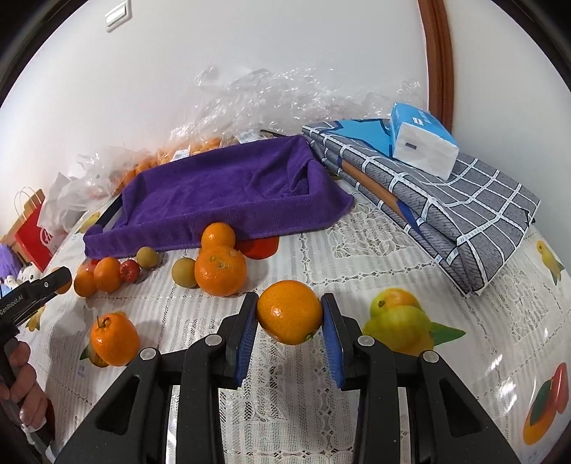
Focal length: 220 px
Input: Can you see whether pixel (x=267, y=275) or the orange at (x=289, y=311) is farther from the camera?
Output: pixel (x=267, y=275)
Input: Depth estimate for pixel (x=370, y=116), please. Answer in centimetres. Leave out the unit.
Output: 41
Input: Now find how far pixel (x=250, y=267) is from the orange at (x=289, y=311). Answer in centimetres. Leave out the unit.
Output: 10
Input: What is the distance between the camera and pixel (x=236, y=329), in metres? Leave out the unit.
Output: 0.08
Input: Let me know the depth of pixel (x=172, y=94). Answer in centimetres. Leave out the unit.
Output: 40
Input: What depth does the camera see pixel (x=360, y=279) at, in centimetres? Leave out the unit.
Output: 16
